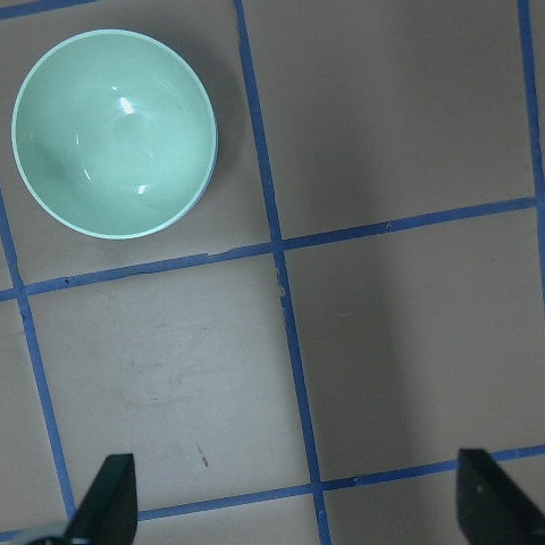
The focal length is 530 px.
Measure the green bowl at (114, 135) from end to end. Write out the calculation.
Real size ≈ 15.1 cm
Edge pixels: (80, 34), (147, 234)
Size in the image = √((147 - 80)² + (234 - 34)²) = 211 px
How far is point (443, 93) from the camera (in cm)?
46.0
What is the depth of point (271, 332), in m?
0.49
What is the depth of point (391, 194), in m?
0.47
